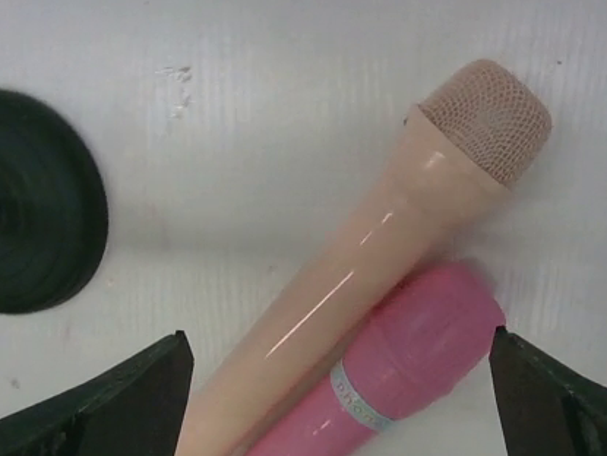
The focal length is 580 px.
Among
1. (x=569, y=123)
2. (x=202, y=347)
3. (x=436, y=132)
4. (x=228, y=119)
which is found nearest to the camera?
(x=436, y=132)

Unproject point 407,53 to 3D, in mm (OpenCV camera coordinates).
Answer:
(42, -70, 233)

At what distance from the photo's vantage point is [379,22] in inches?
9.23

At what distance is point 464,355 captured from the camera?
0.207 meters

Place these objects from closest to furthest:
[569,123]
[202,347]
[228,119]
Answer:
[569,123] < [228,119] < [202,347]

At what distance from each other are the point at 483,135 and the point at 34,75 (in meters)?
0.208

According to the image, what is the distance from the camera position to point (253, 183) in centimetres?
26.1

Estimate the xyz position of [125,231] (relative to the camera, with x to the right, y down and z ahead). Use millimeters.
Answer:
(-84, 2, 283)

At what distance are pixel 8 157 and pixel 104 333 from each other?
0.309 feet

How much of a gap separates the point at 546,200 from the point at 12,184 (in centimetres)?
23.6

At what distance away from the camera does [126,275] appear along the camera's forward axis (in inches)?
11.33

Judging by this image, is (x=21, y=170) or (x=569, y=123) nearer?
(x=569, y=123)

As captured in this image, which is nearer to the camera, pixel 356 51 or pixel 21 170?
pixel 356 51

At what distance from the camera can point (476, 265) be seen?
24.0cm

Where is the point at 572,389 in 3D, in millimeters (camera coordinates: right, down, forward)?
(47, 28, 95)

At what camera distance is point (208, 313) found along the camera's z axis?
0.279 m

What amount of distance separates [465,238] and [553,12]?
0.309 ft

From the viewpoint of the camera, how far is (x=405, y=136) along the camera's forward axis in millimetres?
209

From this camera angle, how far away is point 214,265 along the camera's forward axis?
274mm

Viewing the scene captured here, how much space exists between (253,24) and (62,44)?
9.1cm

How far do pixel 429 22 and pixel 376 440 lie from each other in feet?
0.617

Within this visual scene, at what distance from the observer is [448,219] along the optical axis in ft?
0.667

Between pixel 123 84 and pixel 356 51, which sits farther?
pixel 123 84
